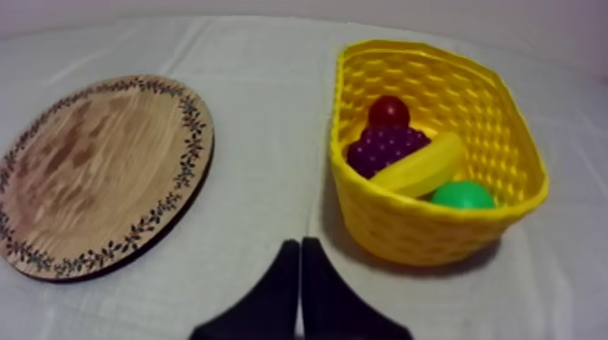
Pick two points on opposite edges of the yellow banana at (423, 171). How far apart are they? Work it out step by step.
Actual size ≈ 3.7 cm
Edges: (411, 154), (435, 188)
Size in pixels = √((435 - 411)² + (188 - 154)²) = 42 px
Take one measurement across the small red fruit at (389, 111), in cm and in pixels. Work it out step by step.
Actual size ≈ 4.2 cm
Edges: (369, 111), (408, 111)
Size in pixels = 408 - 369 = 39 px
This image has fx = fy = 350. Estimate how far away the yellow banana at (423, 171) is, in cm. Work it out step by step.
Distance = focal length × actual size / size in pixels = 350 × 3.7 / 42 = 30.8 cm
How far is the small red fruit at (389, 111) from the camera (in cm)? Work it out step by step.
Distance = focal length × actual size / size in pixels = 350 × 4.2 / 39 = 37.7 cm
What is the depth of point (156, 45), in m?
0.51
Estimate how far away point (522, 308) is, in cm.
26.0
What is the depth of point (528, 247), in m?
0.30
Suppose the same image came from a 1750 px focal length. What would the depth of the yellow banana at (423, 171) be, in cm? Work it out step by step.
Distance = focal length × actual size / size in pixels = 1750 × 3.7 / 42 = 154.2 cm
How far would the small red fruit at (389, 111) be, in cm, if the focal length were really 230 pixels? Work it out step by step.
Distance = focal length × actual size / size in pixels = 230 × 4.2 / 39 = 24.8 cm
